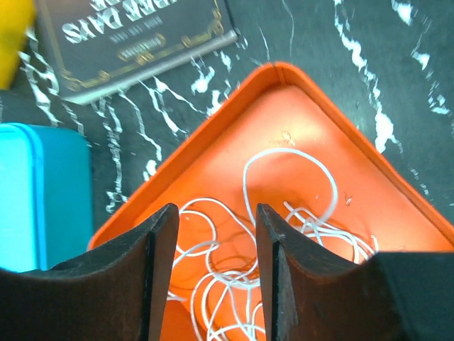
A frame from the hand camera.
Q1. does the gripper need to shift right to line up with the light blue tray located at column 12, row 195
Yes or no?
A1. No

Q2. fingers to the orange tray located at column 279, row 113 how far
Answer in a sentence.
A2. The gap from the gripper tips to the orange tray located at column 279, row 113 is around 4.2 in.

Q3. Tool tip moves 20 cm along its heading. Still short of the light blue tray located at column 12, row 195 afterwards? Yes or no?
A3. No

